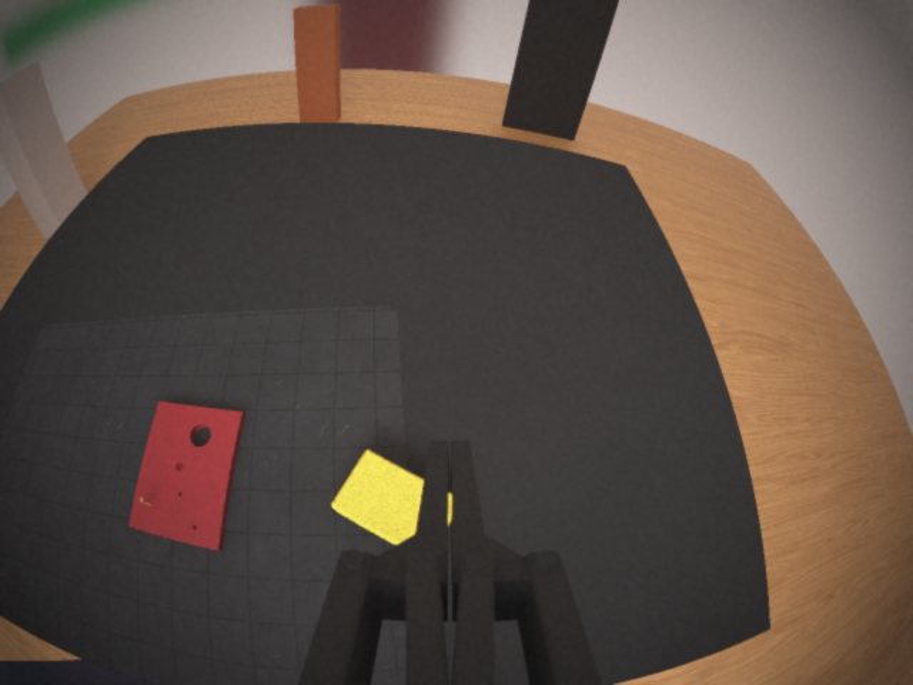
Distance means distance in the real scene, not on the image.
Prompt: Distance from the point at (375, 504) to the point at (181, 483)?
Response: Roughly 193 mm.

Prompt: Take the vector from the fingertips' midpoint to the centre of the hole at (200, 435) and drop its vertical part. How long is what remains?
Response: Roughly 233 mm.

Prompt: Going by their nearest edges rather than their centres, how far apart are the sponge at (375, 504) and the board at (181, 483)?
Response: Roughly 105 mm.

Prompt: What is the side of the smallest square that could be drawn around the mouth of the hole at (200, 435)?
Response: Roughly 25 mm.

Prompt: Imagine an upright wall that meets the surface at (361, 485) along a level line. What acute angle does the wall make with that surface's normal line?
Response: Roughly 0 degrees.

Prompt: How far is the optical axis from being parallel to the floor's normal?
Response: Roughly 36 degrees.

